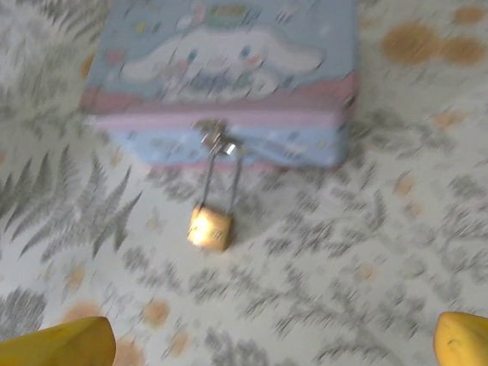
Considering only the image's vertical axis, the way the tin near (225, 77) lies from the padlock is up.
With respect to the fingertips, the tin near (225, 77) shows up on the left side of the frame.
The correct sideways move for the gripper to avoid the padlock is to the right.
